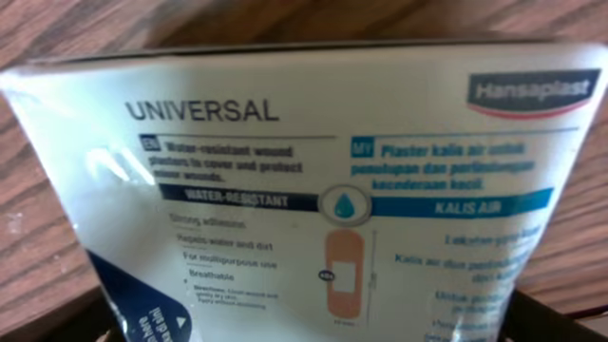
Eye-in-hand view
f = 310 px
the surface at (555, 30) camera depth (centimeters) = 7.2
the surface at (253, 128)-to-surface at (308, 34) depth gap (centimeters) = 2.6
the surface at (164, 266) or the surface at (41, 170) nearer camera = surface at (164, 266)
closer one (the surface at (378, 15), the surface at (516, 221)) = surface at (516, 221)
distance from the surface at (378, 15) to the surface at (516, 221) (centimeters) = 5.1
